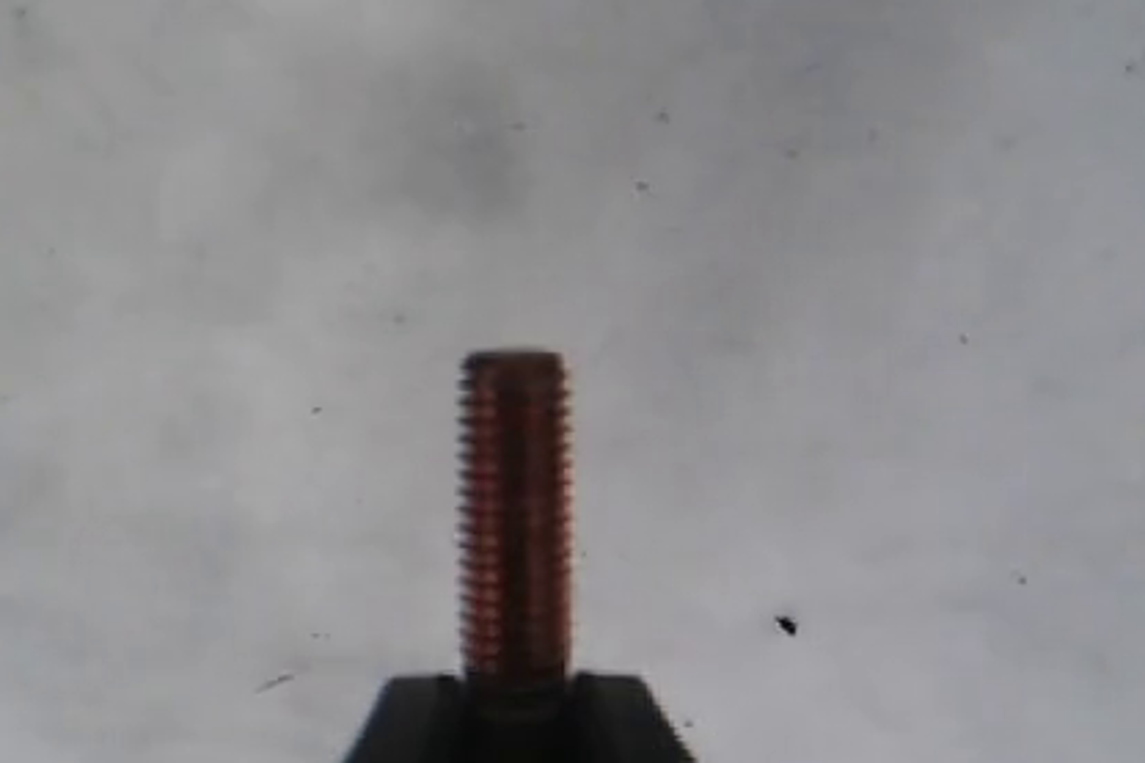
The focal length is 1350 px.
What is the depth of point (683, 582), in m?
0.246
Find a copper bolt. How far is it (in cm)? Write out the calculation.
Location: (513, 392)
Opposite edges: (516, 351), (516, 681)
Span in pixels = 681 - 351 = 330 px
Actual span: about 2.7 cm
Depth = focal length * actual span / span in pixels = 1350 * 2.7 / 330 = 11.0 cm
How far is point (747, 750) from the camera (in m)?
0.255
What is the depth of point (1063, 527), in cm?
25.2
